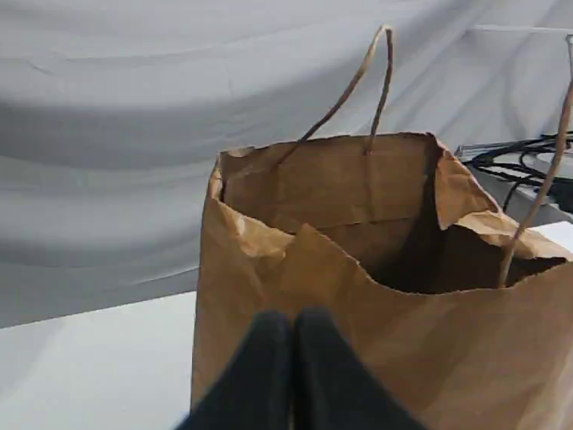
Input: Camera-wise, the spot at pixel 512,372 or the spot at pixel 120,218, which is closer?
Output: spot at pixel 512,372
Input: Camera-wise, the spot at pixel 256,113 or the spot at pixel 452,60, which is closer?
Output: spot at pixel 256,113
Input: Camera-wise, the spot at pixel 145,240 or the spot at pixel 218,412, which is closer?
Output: spot at pixel 218,412
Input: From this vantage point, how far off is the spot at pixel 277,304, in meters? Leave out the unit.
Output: 0.34
